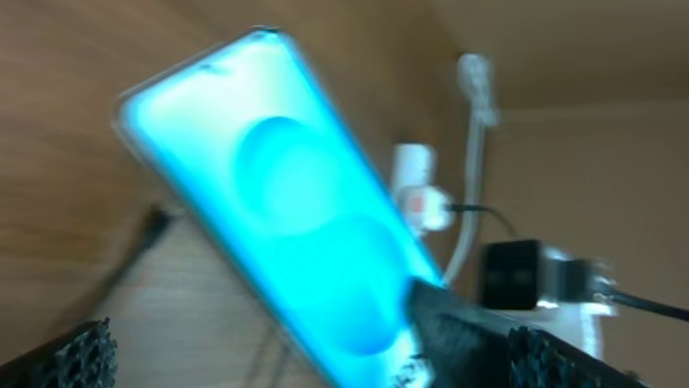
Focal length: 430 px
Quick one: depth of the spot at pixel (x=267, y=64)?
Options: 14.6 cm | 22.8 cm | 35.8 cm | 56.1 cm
14.6 cm

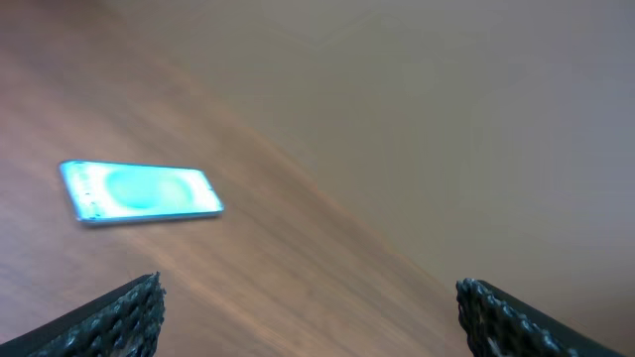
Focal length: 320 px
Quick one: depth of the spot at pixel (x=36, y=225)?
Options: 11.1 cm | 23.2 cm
23.2 cm

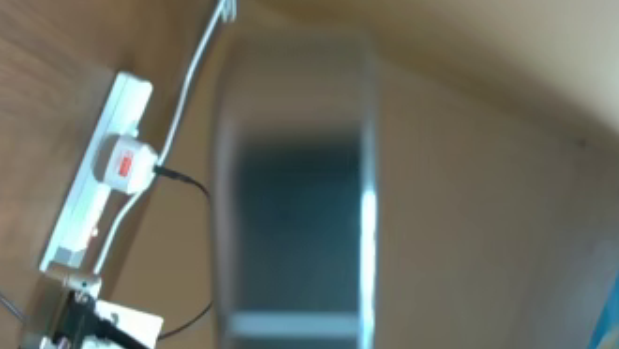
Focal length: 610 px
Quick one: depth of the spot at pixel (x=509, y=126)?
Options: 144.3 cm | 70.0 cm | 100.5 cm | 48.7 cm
100.5 cm

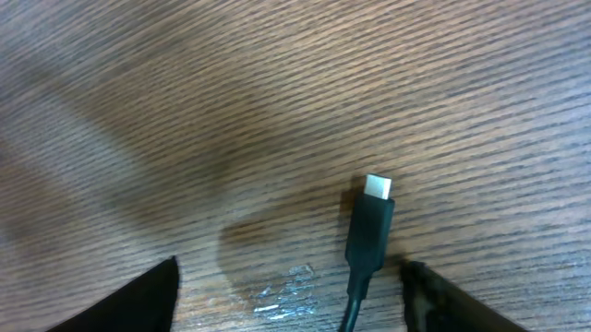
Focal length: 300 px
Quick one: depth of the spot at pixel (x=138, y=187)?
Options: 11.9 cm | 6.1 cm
11.9 cm

